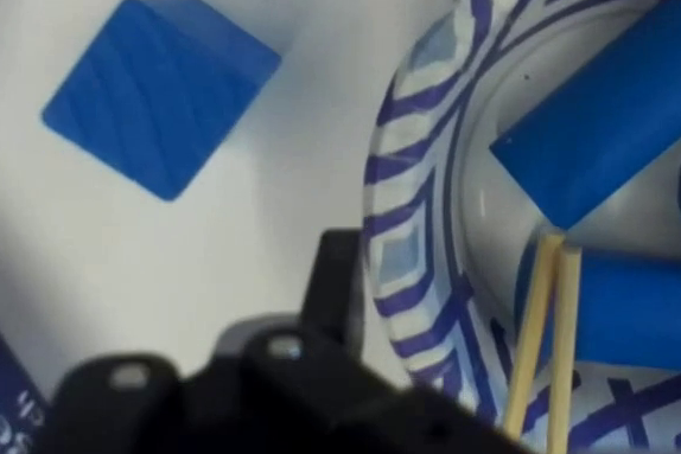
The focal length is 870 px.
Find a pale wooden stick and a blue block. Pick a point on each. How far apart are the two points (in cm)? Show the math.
Pale wooden stick: at (548, 247), depth ~ 20.9 cm
Blue block: at (169, 75), depth ~ 16.4 cm
Difference across the image ~ 8.6 cm
Depth difference = 20.9 - 16.4 = 4.5 cm
Distance = sqrt(difference across the image**2 + depth difference**2) = sqrt(8.6**2 + 4.5**2) = 9.7 cm
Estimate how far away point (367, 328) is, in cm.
24.2
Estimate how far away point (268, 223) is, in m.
0.23
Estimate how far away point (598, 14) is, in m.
0.22
